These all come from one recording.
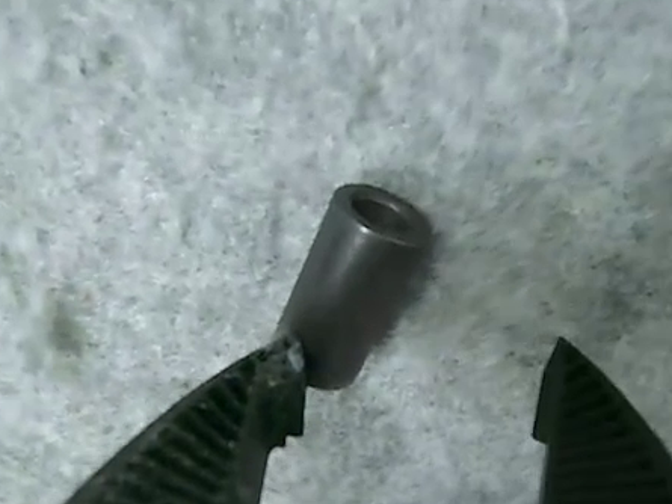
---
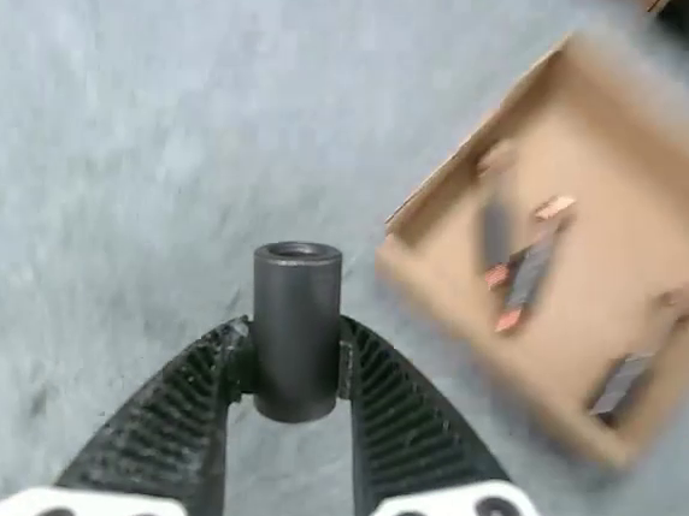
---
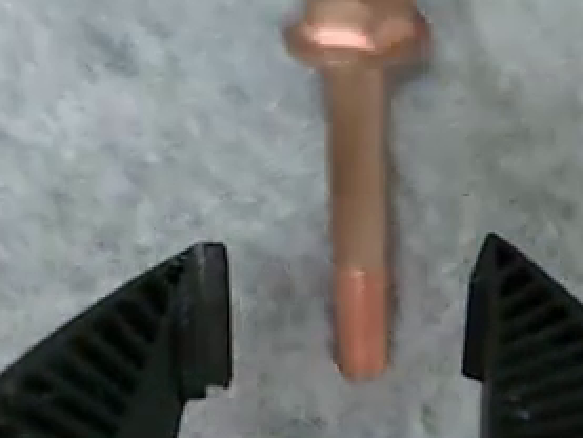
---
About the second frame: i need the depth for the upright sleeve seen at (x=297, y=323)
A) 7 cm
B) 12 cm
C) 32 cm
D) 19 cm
B
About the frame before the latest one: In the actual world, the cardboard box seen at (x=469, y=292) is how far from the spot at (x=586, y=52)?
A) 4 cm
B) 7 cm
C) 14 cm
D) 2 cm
C
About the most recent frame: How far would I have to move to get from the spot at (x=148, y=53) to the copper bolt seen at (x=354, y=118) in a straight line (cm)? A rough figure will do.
3 cm
